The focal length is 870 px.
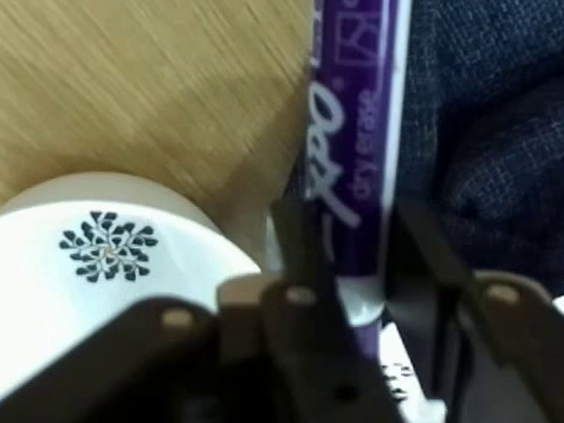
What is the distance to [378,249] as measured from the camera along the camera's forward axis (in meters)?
0.169

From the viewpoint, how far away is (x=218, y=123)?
0.337m

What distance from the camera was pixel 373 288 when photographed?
6.78 inches

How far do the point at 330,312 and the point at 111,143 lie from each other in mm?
229

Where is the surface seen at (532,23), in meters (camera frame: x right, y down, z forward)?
(0.087, -0.067, 0.312)

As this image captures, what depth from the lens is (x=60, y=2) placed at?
11.81 inches

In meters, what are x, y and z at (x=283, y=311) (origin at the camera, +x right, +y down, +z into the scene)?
(0.000, 0.014, 0.126)

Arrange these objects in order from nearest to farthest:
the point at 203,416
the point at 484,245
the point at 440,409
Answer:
the point at 203,416 → the point at 440,409 → the point at 484,245

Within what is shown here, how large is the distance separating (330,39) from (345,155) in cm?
2.1

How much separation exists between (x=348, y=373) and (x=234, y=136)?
24.5cm

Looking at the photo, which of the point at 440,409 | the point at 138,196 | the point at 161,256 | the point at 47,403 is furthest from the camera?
the point at 161,256

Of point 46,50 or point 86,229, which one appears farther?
point 86,229

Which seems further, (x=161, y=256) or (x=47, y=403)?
(x=161, y=256)

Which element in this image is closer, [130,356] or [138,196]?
[130,356]

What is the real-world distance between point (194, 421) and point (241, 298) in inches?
0.97

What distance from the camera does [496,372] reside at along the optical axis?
0.113 meters

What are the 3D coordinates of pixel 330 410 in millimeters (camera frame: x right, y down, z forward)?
(5, 22, 97)

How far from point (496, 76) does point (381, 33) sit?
0.602 feet

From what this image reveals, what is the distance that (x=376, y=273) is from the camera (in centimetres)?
17.1

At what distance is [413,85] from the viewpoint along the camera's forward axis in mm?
305

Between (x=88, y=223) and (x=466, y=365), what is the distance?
257mm

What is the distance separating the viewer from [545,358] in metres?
0.110

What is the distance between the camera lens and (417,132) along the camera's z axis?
12.44 inches
